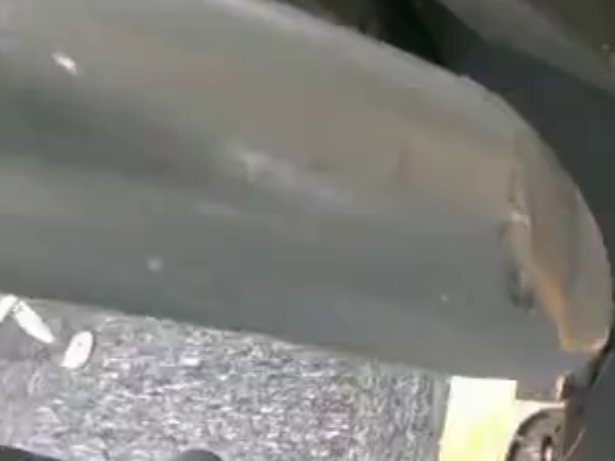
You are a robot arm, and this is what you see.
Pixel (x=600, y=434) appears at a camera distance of 423 millimeters.
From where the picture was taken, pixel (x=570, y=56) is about 173 millimeters away.
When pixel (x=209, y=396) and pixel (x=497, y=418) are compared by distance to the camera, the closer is pixel (x=497, y=418).
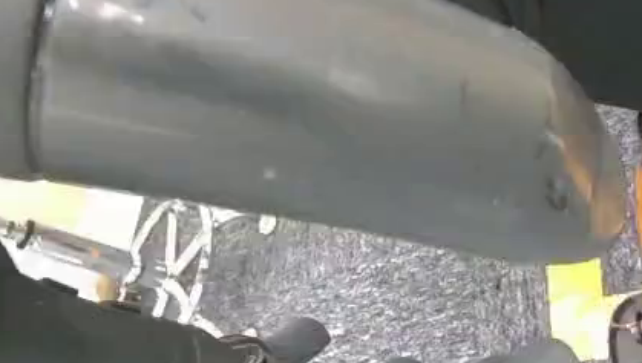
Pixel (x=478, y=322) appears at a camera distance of 799 millimeters.
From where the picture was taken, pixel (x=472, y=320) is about 807 millimeters away.
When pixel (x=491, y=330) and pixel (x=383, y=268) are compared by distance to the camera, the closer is pixel (x=491, y=330).
